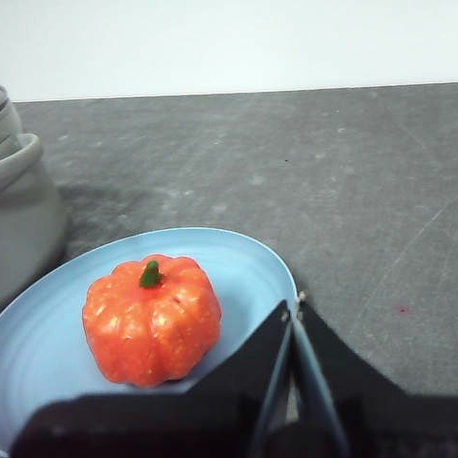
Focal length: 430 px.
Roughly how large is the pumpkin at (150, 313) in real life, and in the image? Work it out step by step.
Actual size ≈ 7.5 cm
Edge pixels: (136, 261), (169, 379)
Size in pixels = sqrt((169 - 136)^2 + (379 - 261)^2) = 123 px
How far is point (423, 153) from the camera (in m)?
0.486
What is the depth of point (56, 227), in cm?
34.6
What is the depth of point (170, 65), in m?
0.764
